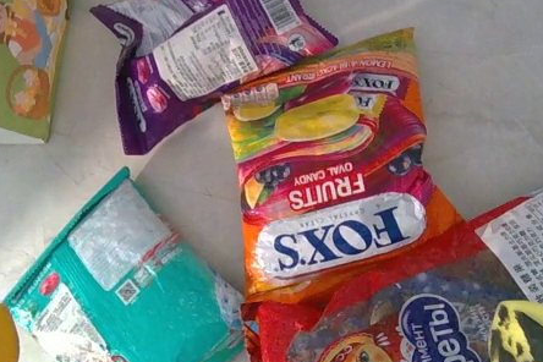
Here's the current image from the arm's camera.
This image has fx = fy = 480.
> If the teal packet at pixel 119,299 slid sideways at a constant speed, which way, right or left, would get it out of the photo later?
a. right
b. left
a
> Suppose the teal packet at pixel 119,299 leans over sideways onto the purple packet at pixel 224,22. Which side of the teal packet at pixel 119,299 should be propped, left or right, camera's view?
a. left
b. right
b
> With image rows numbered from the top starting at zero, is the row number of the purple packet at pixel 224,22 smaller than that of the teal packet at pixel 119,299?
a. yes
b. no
a
